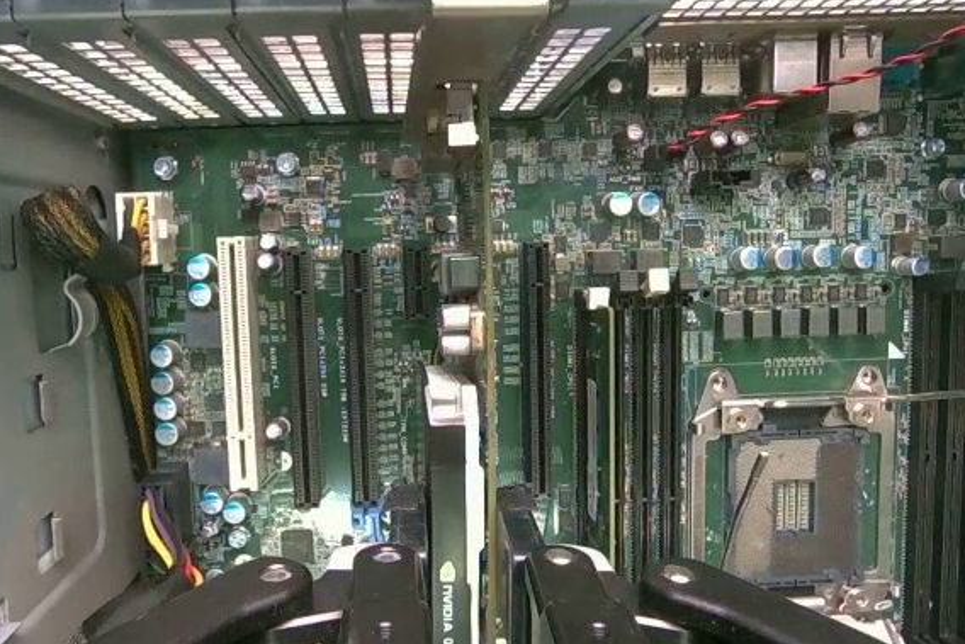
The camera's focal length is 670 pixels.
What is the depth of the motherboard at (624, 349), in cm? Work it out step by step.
Physical size: about 27.3 cm
Opposite edges: (153, 349), (911, 349)
Apparent size = 911 - 153 = 758 px
Depth = focal length * physical size / apparent size = 670 * 27.3 / 758 = 24.1 cm
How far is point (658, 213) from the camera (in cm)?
23.7
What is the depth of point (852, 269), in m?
0.24
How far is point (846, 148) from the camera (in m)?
0.24
